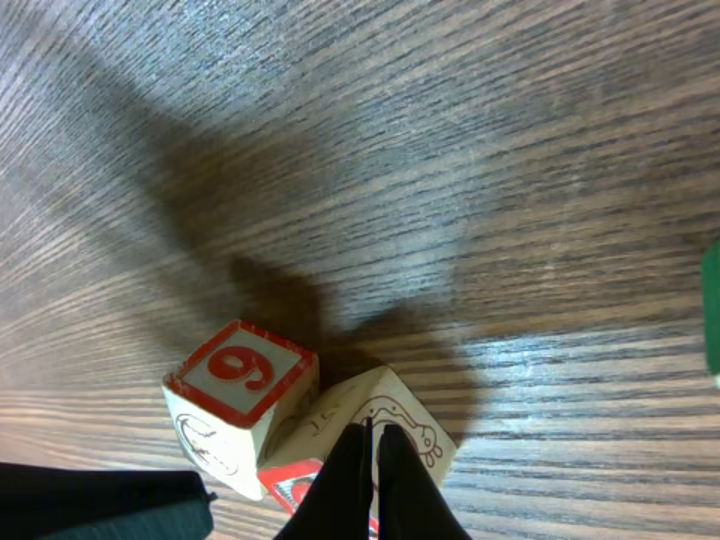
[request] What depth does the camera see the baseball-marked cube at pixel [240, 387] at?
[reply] 11.9 cm, roughly.
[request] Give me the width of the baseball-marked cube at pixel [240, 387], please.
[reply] Around 3.0 cm across.
